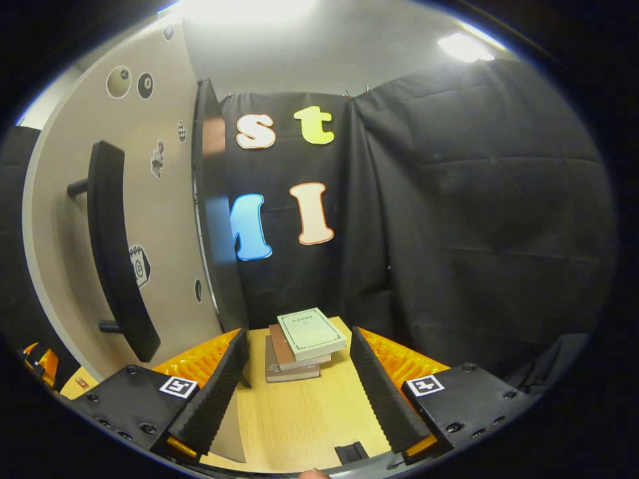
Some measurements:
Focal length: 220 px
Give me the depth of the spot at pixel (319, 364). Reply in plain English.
The z-distance from the camera to the spot at pixel (319, 364) is 0.547 m.
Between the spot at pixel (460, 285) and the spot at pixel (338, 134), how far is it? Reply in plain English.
The direct distance between the spot at pixel (338, 134) and the spot at pixel (460, 285) works out to 0.897 m.
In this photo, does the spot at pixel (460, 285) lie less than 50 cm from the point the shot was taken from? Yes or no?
no
